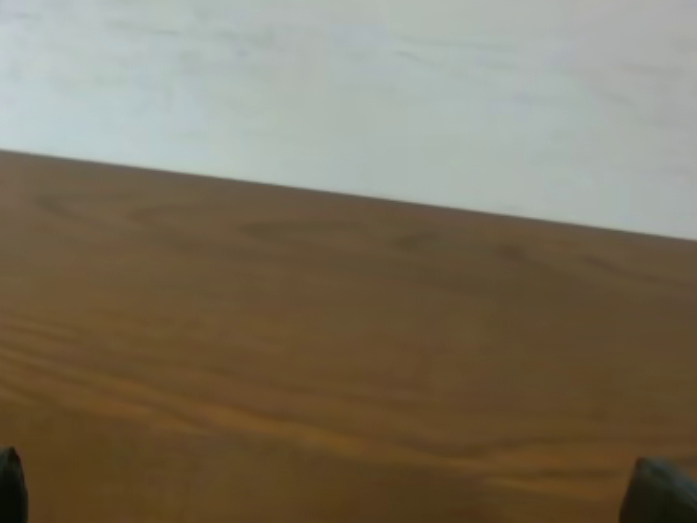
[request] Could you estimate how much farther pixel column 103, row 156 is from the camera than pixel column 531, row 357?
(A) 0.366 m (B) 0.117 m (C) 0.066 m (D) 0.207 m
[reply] D
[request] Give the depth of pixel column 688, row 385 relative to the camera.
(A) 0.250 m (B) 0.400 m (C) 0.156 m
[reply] B
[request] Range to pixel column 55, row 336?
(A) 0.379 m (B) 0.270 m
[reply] A
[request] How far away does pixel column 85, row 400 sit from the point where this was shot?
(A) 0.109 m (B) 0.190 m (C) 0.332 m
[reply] C
